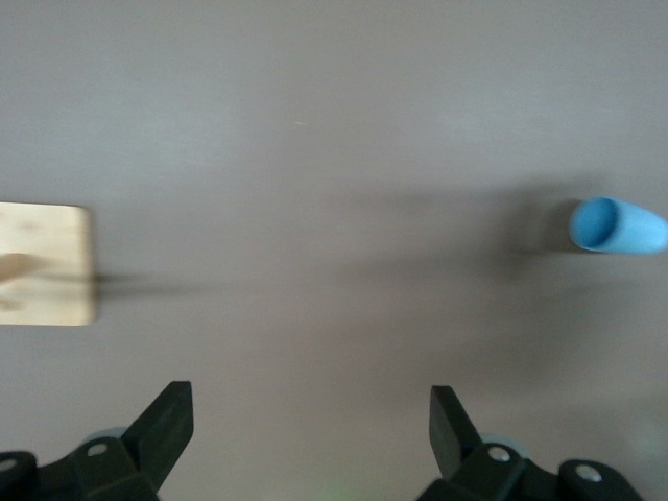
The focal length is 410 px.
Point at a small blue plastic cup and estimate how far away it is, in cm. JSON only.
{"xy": [606, 224], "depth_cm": 54.6}
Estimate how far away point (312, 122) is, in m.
0.525
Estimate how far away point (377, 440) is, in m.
0.633
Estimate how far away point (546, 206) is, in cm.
58.6
